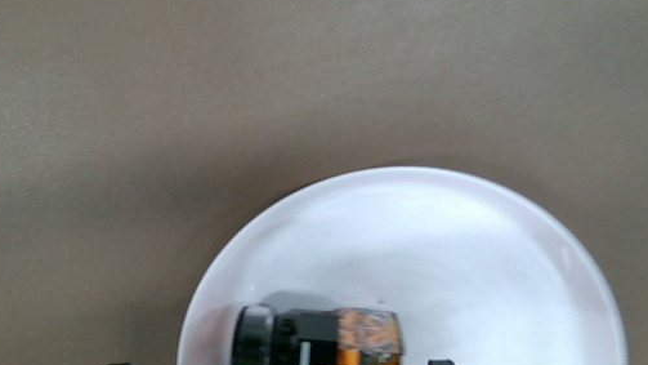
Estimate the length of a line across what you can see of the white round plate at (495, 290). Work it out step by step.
Real size ≈ 18.3 cm
Edge pixels: (180, 338), (620, 322)
Size in pixels = √((620 - 180)² + (338 - 322)²) = 440 px
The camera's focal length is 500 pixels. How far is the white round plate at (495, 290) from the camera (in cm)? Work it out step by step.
Distance = focal length × real size / size in pixels = 500 × 18.3 / 440 = 20.8 cm
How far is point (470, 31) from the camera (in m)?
0.200
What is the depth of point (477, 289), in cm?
21.5
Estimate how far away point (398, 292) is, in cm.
21.7
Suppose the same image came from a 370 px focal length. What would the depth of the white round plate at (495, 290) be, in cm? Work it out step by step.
Distance = focal length × real size / size in pixels = 370 × 18.3 / 440 = 15.4 cm
